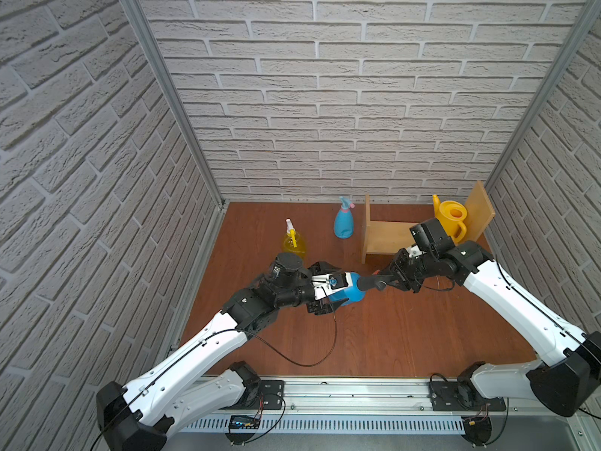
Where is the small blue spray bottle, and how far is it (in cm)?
(343, 225), 105.4 cm
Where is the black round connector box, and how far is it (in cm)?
(476, 428), 71.1 cm
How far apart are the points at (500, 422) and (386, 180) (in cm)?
88.1
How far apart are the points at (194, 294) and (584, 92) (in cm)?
134.1
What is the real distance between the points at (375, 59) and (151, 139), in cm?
70.8
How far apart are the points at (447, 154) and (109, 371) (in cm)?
125.9
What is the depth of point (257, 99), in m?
0.910
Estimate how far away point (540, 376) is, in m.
0.439
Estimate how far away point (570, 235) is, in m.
0.781
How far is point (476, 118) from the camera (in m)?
0.964
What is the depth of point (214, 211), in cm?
124.6
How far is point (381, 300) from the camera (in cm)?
94.1
